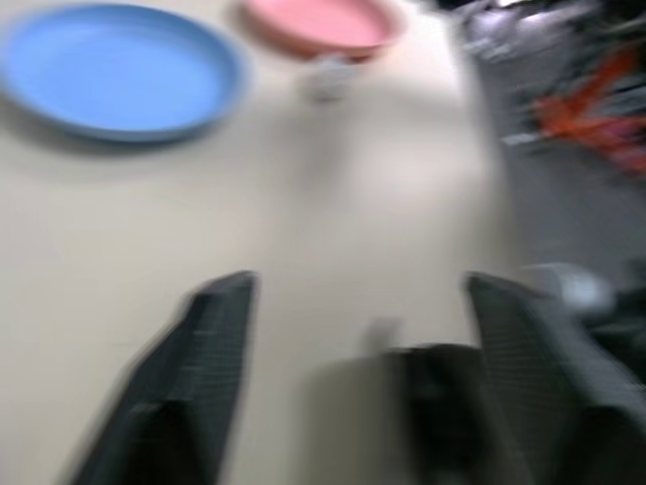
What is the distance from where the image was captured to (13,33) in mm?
313

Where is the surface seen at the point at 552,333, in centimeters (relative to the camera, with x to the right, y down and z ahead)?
(3.9, 1.6, 6.8)

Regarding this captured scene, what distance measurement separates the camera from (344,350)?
23.0cm

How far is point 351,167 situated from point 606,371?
0.292 metres

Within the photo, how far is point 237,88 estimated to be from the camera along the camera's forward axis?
1.150ft

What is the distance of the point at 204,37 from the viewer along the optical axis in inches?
14.97

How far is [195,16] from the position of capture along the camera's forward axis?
0.443 m

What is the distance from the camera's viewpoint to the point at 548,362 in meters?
0.066

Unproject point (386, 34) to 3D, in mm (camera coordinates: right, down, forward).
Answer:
(77, -271, 506)

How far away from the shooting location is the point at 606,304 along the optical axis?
440 millimetres

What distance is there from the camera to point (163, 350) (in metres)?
0.067

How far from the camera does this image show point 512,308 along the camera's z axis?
7.9 cm

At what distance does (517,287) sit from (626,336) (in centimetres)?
40.8

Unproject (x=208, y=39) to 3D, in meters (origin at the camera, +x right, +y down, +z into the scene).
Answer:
(-0.115, -0.199, 0.379)

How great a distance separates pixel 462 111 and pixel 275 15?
252 mm

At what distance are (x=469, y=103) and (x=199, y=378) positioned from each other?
487 mm

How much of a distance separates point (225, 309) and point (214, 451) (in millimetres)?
25
